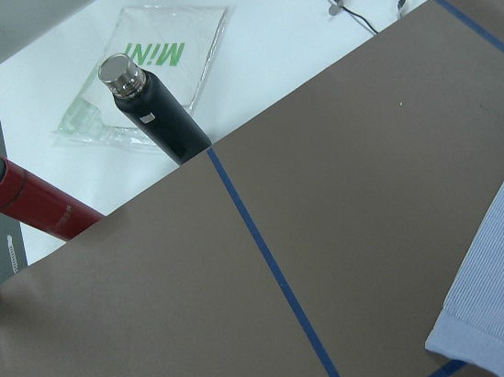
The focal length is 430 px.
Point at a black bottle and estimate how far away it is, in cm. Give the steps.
Position in the image: (141, 96)
Endpoints: (136, 124), (168, 92)
Size in pixels = √((168 − 136)² + (124 − 92)²) = 45 px
Physical size ≈ 6.5 cm
Distance = focal length × physical size ÷ size in pixels = 430 × 6.5 ÷ 45 = 62.1 cm
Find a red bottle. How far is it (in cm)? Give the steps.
Position in the image: (33, 202)
Endpoints: (29, 224), (52, 186)
Size in pixels = √((52 − 29)² + (224 − 186)²) = 44 px
Physical size ≈ 6.1 cm
Distance = focal length × physical size ÷ size in pixels = 430 × 6.1 ÷ 44 = 59.6 cm
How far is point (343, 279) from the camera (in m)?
0.48
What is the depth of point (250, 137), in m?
0.61
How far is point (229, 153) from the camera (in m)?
0.61
